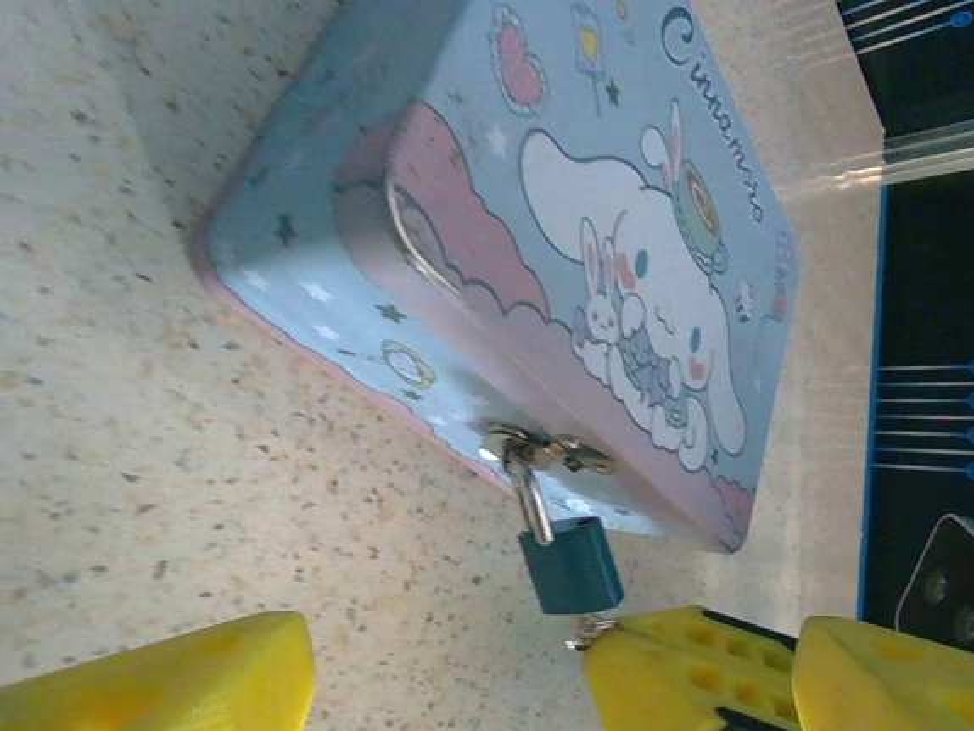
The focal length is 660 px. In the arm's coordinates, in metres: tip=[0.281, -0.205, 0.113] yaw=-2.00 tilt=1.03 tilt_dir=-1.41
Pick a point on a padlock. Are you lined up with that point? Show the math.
Padlock: at (567, 552)
Where the gripper would land, going straight down: (202, 559)
Error right in the image: about 0.070 m
Error up in the image: about -0.002 m
Image right, in the arm's axes = (cos(yaw), sin(yaw)) = (cos(-2.00), sin(-2.00)) = (-0.416, -0.909)
Image up, in the arm's axes = (-sin(yaw), cos(yaw)) = (0.909, -0.416)
Move = error right * image right + error up * image up = 0.070 * (-0.416, -0.909) + (-0.002) * (0.909, -0.416) = (-0.031, -0.063) m
Goal = tip + move = (0.281, -0.205) + (-0.031, -0.063) = (0.250, -0.268) m
Length of the move = sqrt((-0.031)^2 + (-0.063)^2) = 0.070 m
Lined up (within 0.02 m)? 0.070 >= 0.02, so no
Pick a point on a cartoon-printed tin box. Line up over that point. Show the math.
Cartoon-printed tin box: at (506, 212)
Where the gripper would land, going straight down: (202, 559)
Error right in the image: about 0.020 m
Error up in the image: about 0.073 m
Image right, in the arm's axes = (cos(yaw), sin(yaw)) = (cos(-2.00), sin(-2.00)) = (-0.416, -0.909)
Image up, in the arm's axes = (-sin(yaw), cos(yaw)) = (0.909, -0.416)
Move = error right * image right + error up * image up = 0.020 * (-0.416, -0.909) + 0.073 * (0.909, -0.416) = (0.058, -0.049) m
Goal = tip + move = (0.281, -0.205) + (0.058, -0.049) = (0.339, -0.254) m
Length of the move = sqrt(0.058^2 + (-0.049)^2) = 0.076 m
Lined up already (within 0.02 m)? 0.076 >= 0.02, so no
